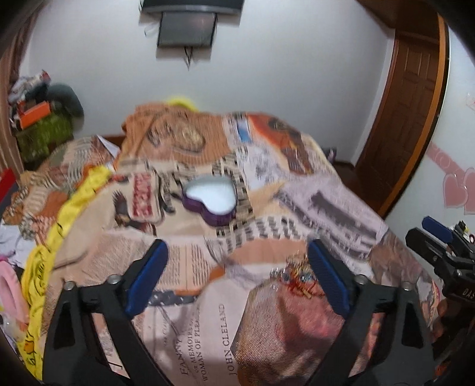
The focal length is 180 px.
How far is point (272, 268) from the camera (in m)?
0.200
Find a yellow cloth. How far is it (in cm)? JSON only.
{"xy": [85, 193], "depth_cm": 32.5}
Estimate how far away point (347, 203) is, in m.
0.368
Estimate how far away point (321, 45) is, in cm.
107.3
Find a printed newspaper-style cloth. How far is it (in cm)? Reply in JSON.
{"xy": [216, 323], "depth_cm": 13.8}
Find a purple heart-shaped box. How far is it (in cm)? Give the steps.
Location: (211, 196)
Edges: (182, 200), (237, 201)
Size in the image = √((237 - 182)² + (201 - 200)²) = 55 px
Real size ≈ 9.3 cm
Depth = focal length × real size / size in the image = 180 × 9.3 / 55 = 30.4 cm
